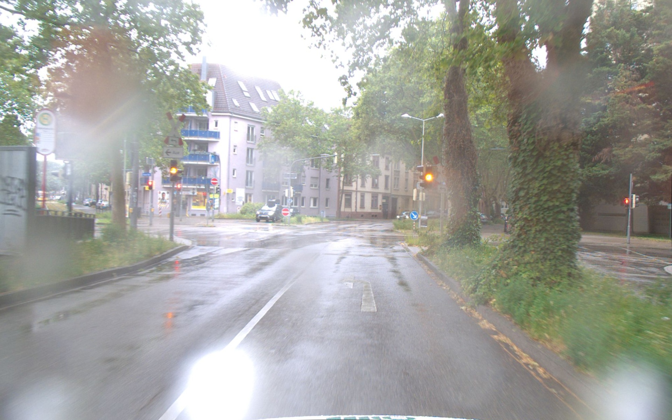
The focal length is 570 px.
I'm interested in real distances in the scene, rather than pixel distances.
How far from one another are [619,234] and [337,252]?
35.7 m

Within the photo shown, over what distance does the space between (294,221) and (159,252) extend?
1380 inches

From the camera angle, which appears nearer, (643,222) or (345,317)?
(345,317)

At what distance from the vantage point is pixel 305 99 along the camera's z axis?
71158mm

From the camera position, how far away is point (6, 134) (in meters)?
55.5

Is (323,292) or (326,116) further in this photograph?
(326,116)

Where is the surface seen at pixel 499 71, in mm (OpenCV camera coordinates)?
(2664, -2167, 9499)

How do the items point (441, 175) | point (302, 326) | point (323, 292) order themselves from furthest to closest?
point (441, 175) > point (323, 292) > point (302, 326)

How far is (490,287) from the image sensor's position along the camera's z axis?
9086 mm

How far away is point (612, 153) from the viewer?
1711 inches

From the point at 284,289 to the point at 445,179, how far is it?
12.5 m

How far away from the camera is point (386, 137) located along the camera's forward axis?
159ft

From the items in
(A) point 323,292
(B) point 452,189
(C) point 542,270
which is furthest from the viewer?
(B) point 452,189

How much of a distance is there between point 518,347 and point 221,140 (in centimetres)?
6509

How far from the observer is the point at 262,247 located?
147ft

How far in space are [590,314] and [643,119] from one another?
42031mm

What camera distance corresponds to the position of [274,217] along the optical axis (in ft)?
148

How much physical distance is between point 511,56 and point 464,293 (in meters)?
4.00

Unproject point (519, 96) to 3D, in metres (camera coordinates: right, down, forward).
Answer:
(3.04, -1.80, 9.64)

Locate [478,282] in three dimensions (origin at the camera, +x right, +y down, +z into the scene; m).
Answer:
(2.30, 1.23, 9.53)

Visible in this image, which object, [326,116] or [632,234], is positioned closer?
[632,234]

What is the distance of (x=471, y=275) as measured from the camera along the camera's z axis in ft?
33.5

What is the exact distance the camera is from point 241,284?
1146 cm
